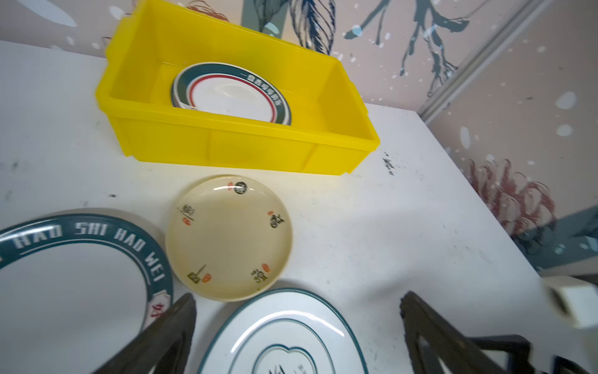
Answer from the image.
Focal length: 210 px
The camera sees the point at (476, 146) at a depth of 0.62 meters.
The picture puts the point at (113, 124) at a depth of 0.22 meters.
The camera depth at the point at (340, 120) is 0.45 meters.
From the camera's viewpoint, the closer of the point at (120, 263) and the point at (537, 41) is the point at (120, 263).
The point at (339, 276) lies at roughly 0.30 meters from the camera.
